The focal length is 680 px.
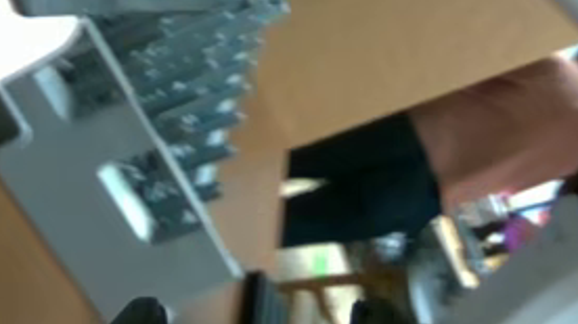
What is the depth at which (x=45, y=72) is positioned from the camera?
371mm

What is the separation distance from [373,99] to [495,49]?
184 mm

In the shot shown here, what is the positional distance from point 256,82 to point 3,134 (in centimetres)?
61.1

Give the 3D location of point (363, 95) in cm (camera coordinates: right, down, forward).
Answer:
(10.8, -10.0, 99.9)

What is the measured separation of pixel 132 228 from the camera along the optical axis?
16.78 inches

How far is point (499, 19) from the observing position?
0.93m

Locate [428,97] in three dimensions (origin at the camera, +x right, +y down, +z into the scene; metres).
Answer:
(0.202, -0.096, 0.997)

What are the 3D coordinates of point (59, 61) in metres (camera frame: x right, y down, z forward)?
(-0.128, -0.056, 0.372)

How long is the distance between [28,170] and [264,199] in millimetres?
480

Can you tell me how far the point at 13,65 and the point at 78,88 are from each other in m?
0.17

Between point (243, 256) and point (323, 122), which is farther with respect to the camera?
point (323, 122)

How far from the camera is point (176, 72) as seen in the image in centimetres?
56.2

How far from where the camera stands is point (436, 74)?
3.207 feet

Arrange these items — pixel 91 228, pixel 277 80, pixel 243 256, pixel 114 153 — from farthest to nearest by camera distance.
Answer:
pixel 277 80 → pixel 243 256 → pixel 91 228 → pixel 114 153

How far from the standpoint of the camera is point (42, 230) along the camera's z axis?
16.88 inches

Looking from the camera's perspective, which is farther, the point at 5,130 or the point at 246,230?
the point at 246,230

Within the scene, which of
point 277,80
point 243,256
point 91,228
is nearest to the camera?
point 91,228

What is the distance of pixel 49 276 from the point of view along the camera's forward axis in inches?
16.78

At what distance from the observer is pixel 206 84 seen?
0.58m

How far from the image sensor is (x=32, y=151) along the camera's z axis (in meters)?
0.40

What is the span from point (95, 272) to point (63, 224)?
4.0 centimetres

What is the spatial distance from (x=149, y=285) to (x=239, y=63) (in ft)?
0.84
